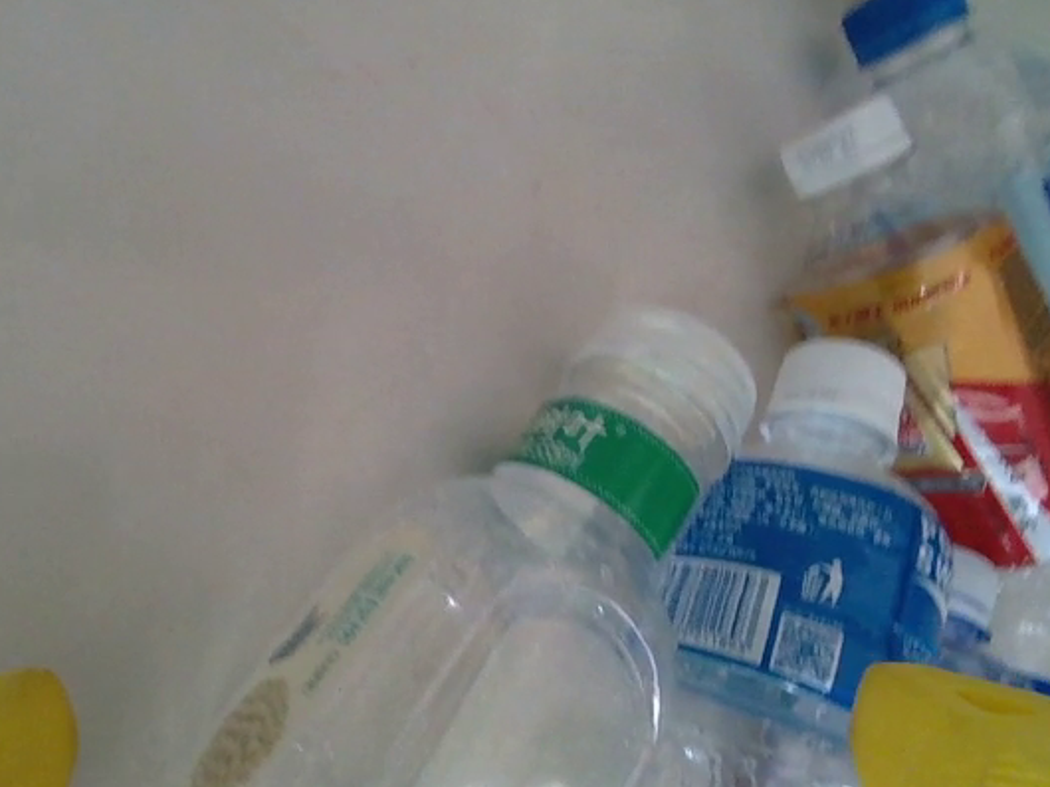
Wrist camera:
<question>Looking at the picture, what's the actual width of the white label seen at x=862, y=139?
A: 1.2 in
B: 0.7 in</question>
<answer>B</answer>
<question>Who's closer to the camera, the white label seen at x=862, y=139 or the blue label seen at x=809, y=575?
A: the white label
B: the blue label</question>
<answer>B</answer>
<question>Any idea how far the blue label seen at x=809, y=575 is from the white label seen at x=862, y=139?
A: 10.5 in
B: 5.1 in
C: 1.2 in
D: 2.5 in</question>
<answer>B</answer>
